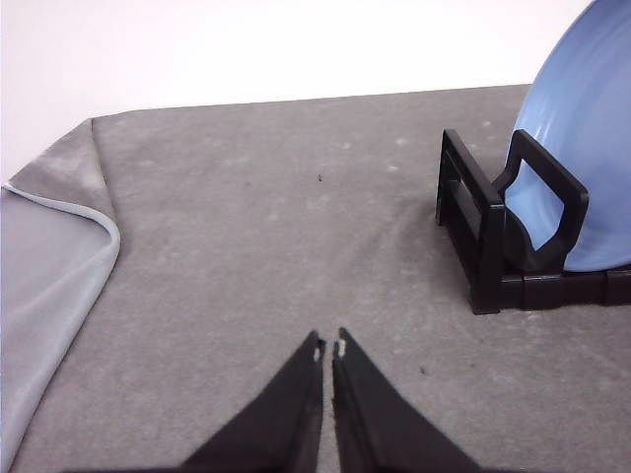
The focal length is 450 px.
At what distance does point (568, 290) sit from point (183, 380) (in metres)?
0.237

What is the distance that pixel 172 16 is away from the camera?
0.641 metres

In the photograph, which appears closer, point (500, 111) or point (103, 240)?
point (103, 240)

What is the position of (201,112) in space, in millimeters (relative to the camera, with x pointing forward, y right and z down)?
(689, -194, -189)

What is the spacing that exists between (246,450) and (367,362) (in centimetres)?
4.0

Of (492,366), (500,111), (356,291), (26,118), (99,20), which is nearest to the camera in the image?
(492,366)

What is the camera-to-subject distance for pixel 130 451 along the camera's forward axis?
0.225 m

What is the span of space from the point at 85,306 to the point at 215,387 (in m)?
0.129

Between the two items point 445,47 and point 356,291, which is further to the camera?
point 445,47

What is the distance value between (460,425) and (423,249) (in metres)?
0.150

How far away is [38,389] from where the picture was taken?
0.259 metres

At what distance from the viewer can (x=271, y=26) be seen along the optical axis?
647mm

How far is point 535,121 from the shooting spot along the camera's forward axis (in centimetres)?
37.0

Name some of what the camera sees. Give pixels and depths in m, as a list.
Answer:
- grey cloth (49, 267): 0.363 m

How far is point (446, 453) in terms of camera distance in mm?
71

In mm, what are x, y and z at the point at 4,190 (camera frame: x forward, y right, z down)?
(497, -358, -50)

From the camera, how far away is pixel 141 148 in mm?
579

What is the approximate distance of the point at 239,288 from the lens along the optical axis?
12.81 inches
